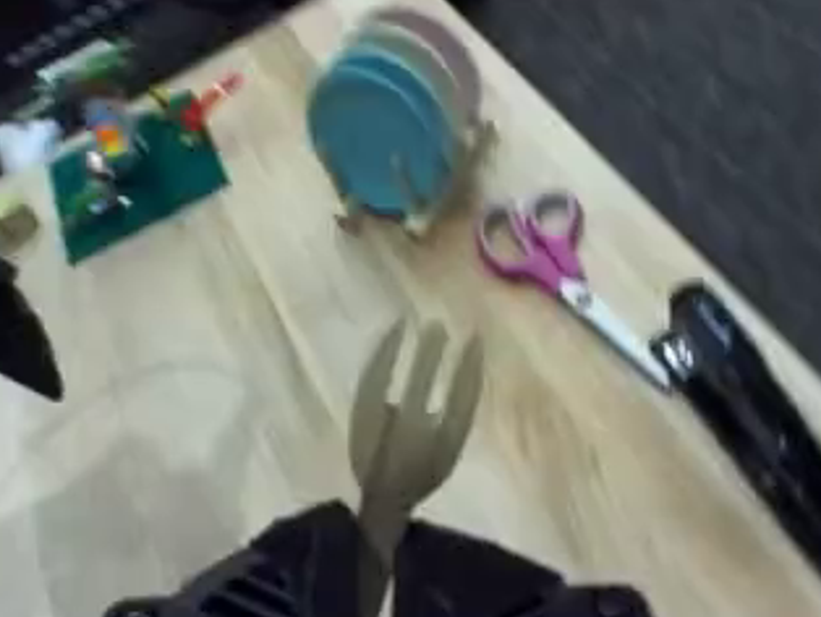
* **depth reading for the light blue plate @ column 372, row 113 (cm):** 67
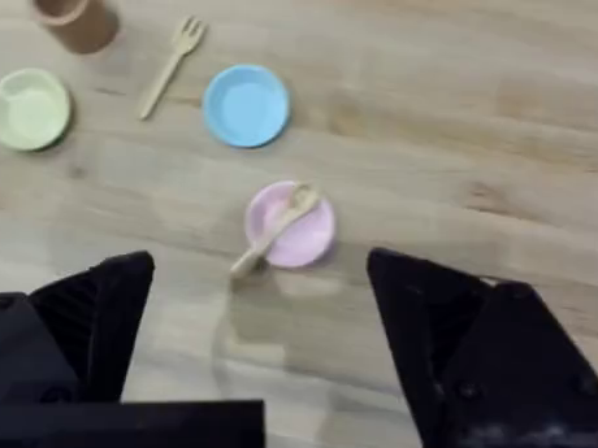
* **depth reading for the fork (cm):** 46
